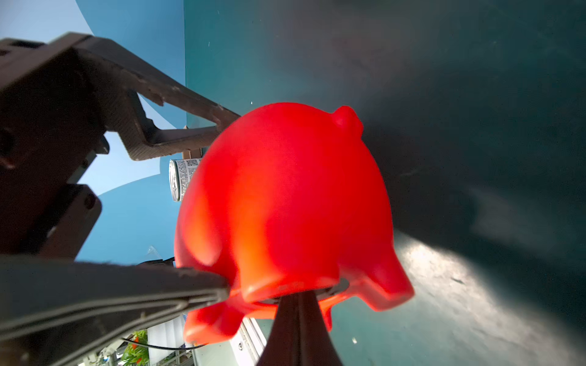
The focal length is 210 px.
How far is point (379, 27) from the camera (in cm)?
11.6
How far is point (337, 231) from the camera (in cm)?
6.8
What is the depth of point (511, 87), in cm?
7.9
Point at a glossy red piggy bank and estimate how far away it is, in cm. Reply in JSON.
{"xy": [283, 224], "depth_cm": 6.6}
